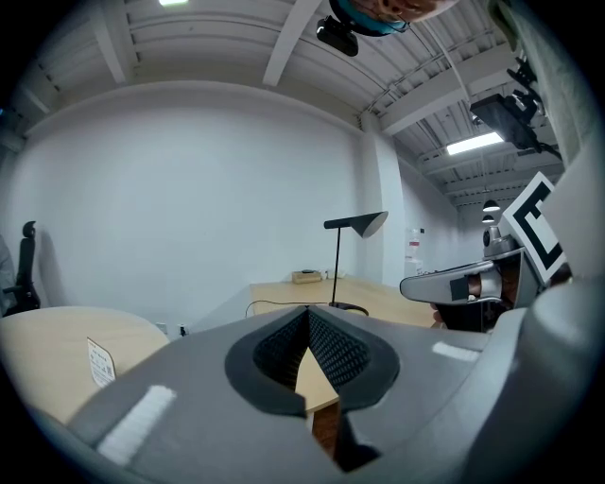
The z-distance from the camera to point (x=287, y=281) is 123.8 cm.
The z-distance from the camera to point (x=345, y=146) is 159.6 cm.
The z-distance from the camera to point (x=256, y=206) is 112.6 cm.
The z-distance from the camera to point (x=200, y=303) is 91.2 cm.
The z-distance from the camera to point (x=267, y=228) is 116.8 cm.
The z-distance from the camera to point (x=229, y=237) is 103.1 cm.
